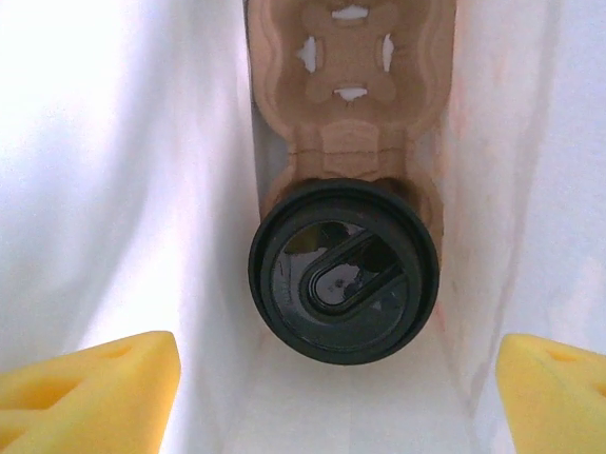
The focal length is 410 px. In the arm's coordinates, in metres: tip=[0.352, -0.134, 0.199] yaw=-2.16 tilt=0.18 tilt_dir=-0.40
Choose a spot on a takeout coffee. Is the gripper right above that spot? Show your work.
Takeout coffee: at (344, 272)
Where the gripper would land: (344, 227)
Offset right in the picture ≈ 0.000 m
Offset up in the picture ≈ -0.023 m
Picture right, in the arm's axes = (cos(yaw), sin(yaw)) = (cos(-2.16), sin(-2.16)) = (-0.556, -0.831)
Picture up, in the arm's axes = (-sin(yaw), cos(yaw)) = (0.831, -0.556)
Move = offset right × picture right + offset up × picture up = 0.000 × (-0.556, -0.831) + (-0.023) × (0.831, -0.556) = (-0.019, 0.013) m
New position = tip + move = (0.352, -0.134) + (-0.019, 0.013) = (0.333, -0.121) m
Distance to move = √((-0.019)² + 0.013²) = 0.023 m
Lined up (within 0.02 m)? 0.023 ≥ 0.02, so no
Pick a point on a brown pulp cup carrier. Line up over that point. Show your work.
Brown pulp cup carrier: at (349, 56)
Where the gripper would land: (344, 227)
Offset right in the picture ≈ 0.000 m
Offset up in the picture ≈ 0.072 m
Picture right, in the arm's axes = (cos(yaw), sin(yaw)) = (cos(-2.16), sin(-2.16)) = (-0.556, -0.831)
Picture up, in the arm's axes = (-sin(yaw), cos(yaw)) = (0.831, -0.556)
Move = offset right × picture right + offset up × picture up = 0.000 × (-0.556, -0.831) + 0.072 × (0.831, -0.556) = (0.060, -0.040) m
New position = tip + move = (0.352, -0.134) + (0.060, -0.040) = (0.412, -0.174) m
Distance to move = √(0.060² + (-0.040)²) = 0.072 m
Lined up before moving (within 0.02 m)? 0.072 ≥ 0.02, so no
